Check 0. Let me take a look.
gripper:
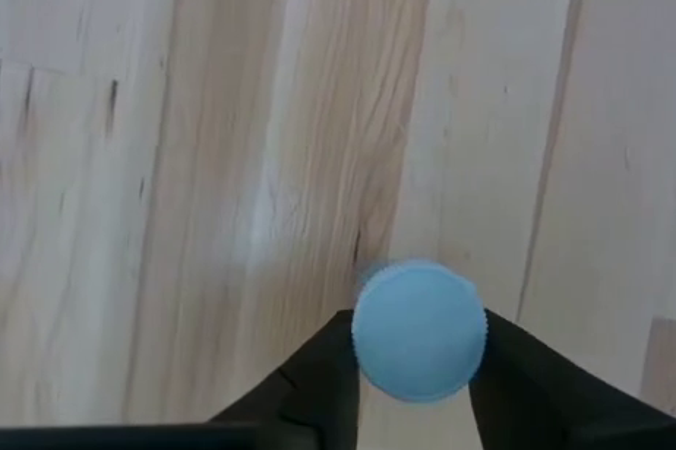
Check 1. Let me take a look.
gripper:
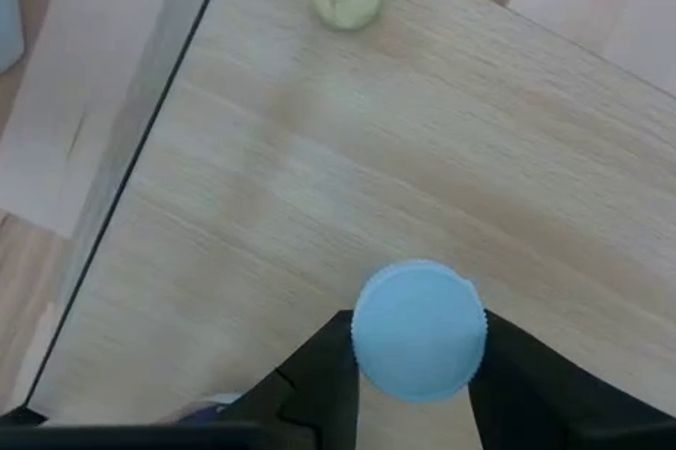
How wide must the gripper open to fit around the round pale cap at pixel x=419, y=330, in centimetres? It's about 2.6 centimetres across.
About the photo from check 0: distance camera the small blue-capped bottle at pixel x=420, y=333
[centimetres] About 8.6 centimetres from the camera.
